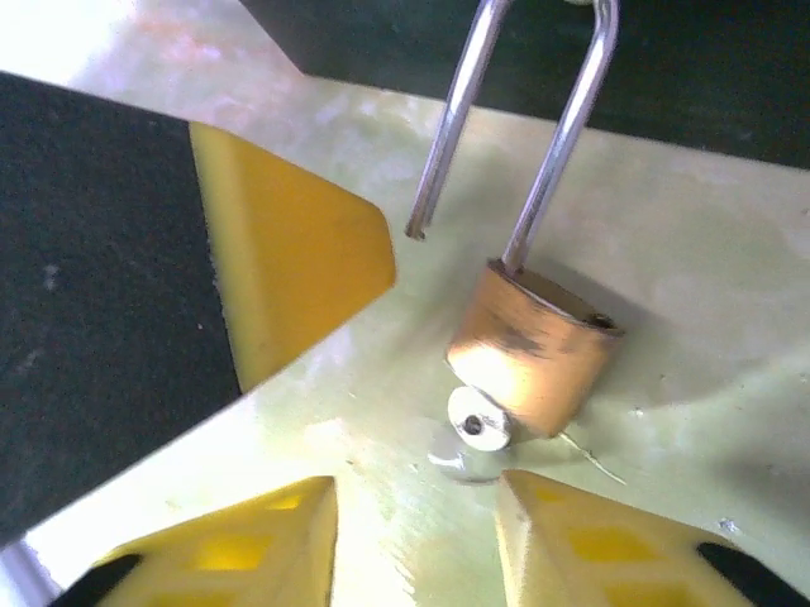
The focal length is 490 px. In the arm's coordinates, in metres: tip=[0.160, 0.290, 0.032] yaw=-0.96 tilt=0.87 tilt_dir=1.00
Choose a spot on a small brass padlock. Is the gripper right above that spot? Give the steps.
Small brass padlock: at (532, 348)
Spot straight below the gripper: (462, 493)
Error right in the picture ≈ 0.024 m
Error up in the picture ≈ 0.026 m
Picture right, in the arm's axes = (cos(yaw), sin(yaw)) = (cos(-0.96), sin(-0.96)) = (0.574, -0.819)
Picture up, in the arm's axes = (-sin(yaw), cos(yaw)) = (0.819, 0.574)
Move = error right × picture right + error up × picture up = 0.024 × (0.574, -0.819) + 0.026 × (0.819, 0.574) = (0.035, -0.005) m
New position = tip + move = (0.160, 0.290) + (0.035, -0.005) = (0.195, 0.285) m
Distance to move = √(0.035² + (-0.005)²) = 0.035 m
Lined up (within 0.02 m)? 0.035 ≥ 0.02, so no
